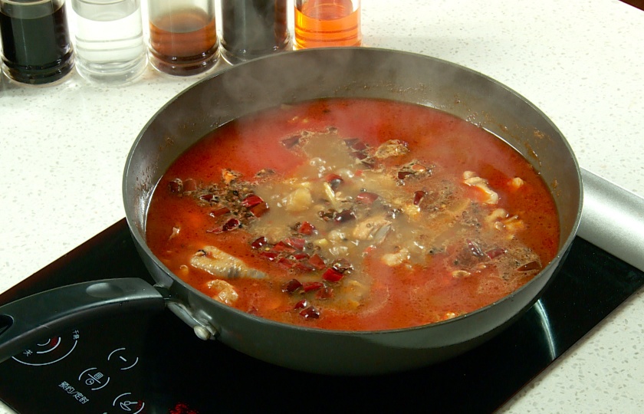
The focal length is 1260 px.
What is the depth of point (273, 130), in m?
0.908
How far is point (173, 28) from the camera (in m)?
0.968
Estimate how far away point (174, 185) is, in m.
0.846
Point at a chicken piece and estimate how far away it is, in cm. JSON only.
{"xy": [223, 264], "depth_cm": 78.2}
